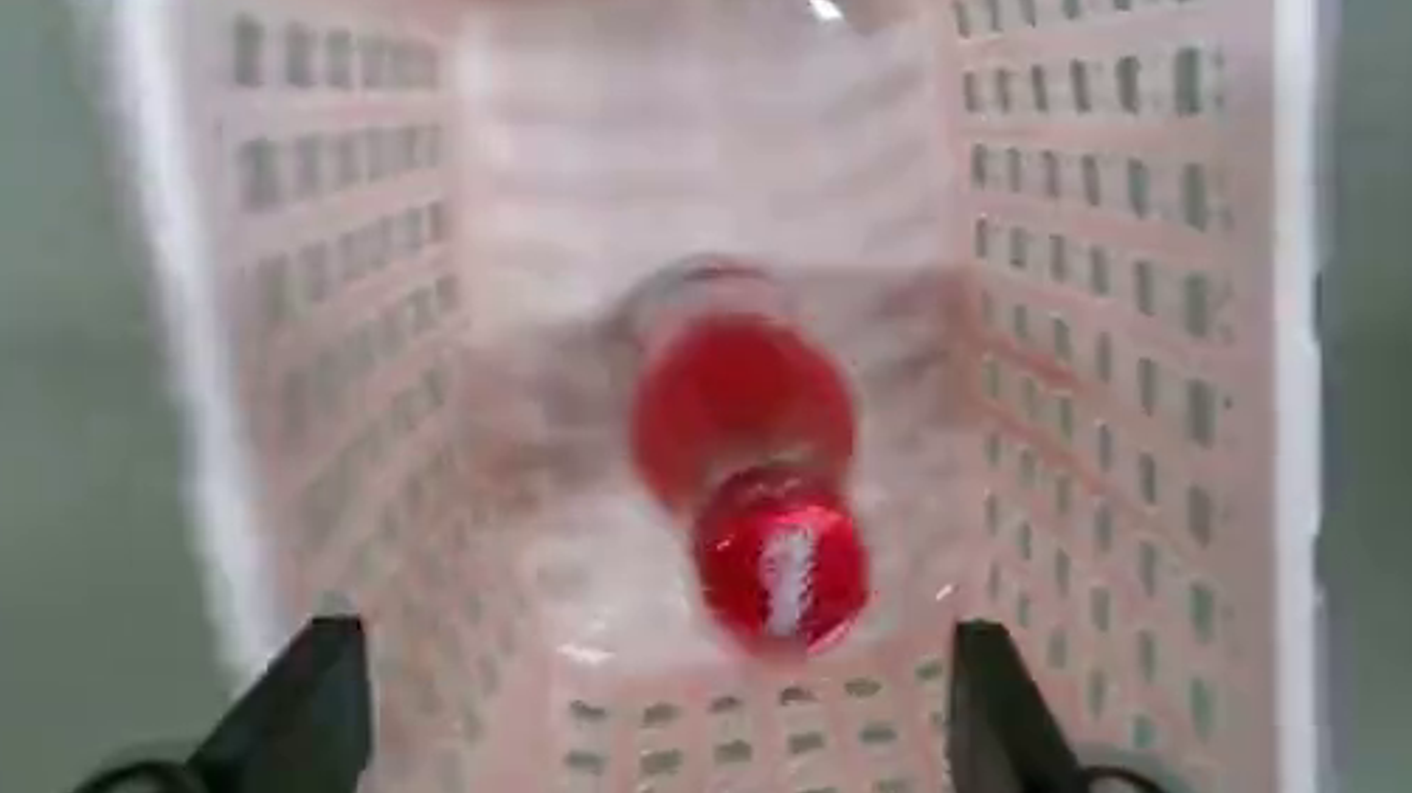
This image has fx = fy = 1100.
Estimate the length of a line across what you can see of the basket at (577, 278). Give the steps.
Real size ≈ 19.7 cm
Edge pixels: (157, 280), (1316, 275)
Size in pixels = √((1316 - 157)² + (280 - 275)²) = 1159 px
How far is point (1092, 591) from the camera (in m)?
0.285
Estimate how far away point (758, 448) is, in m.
0.181
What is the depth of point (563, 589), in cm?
36.3
